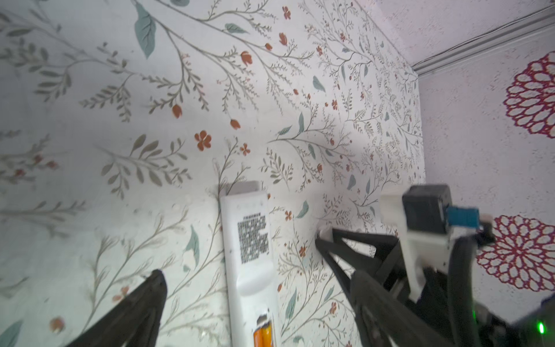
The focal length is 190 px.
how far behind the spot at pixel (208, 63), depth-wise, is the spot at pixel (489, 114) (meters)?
Something like 0.357 m.
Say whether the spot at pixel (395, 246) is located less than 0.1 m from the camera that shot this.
Nope.
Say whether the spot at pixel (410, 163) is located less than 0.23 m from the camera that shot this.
Nope.
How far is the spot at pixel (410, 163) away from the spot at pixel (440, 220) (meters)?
About 0.469 m, straight-line.
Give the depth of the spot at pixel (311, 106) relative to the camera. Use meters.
Looks like 0.281 m.
